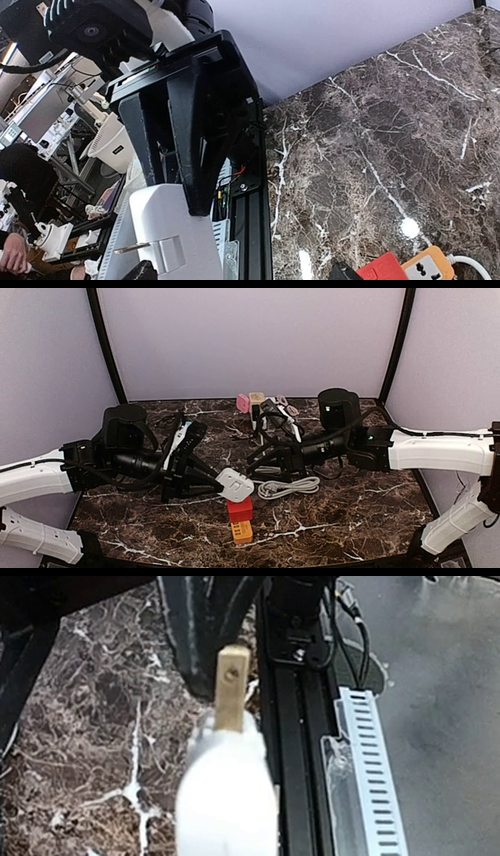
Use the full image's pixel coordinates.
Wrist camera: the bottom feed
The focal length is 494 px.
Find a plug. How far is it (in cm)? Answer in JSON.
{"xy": [227, 842], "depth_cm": 7.6}
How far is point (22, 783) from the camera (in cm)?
38.2
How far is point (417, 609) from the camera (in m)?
0.67
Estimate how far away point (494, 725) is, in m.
0.52
